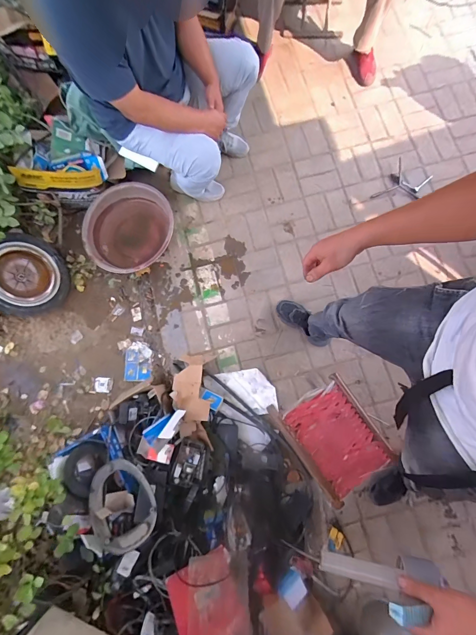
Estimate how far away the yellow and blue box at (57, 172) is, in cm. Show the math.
Endpoints: (9, 172), (105, 167)
Actual span ≈ 36.2 cm
Span in pixels = sqrt((105 - 9)^2 + (172 - 167)^2) = 96 px
Focal length ≈ 300 px
Depth = focal length * actual span / span in pixels = 300 * 36.2 / 96 = 113.1 cm
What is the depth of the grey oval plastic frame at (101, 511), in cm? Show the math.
Endpoints: (121, 458), (121, 555)
Actual span ≈ 32.2 cm
Span in pixels = 555 - 458 = 97 px
Depth = focal length * actual span / span in pixels = 300 * 32.2 / 97 = 99.6 cm
